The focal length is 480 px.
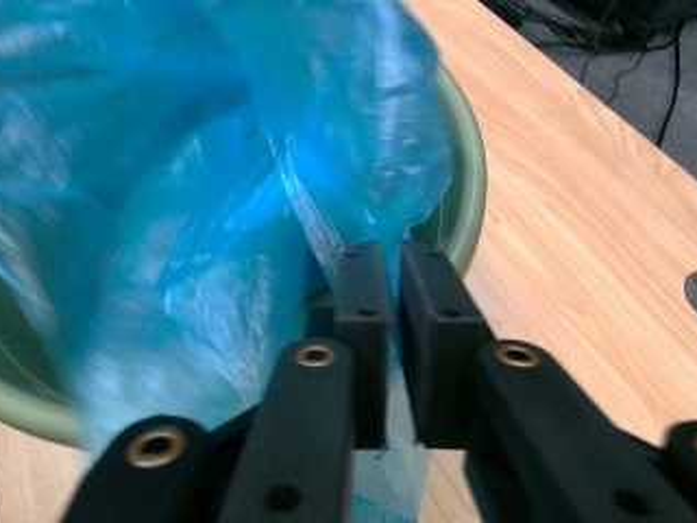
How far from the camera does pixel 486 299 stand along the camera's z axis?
1.205ft

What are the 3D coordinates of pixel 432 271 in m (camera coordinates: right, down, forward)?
(0.016, 0.002, 0.092)

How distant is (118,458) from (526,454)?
0.046 m

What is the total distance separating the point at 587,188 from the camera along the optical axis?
16.78 inches

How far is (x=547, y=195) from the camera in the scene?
422 millimetres

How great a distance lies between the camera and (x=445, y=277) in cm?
8.9

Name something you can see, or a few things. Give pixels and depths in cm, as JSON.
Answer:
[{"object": "bag", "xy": [151, 164], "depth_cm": 19.7}]

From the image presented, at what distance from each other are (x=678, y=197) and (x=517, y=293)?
19.0 cm

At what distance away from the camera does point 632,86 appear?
142.5 centimetres

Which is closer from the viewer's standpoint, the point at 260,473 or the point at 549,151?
the point at 260,473

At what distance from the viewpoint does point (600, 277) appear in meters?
0.379

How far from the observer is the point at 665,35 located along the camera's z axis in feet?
5.108

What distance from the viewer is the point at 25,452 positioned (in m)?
0.305

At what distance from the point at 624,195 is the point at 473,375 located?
427mm

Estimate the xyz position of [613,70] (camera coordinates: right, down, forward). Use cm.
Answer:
(81.4, -58.6, 145.7)

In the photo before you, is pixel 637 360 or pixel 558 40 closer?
pixel 637 360

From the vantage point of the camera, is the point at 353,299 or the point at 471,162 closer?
the point at 353,299

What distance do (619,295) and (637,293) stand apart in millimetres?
14
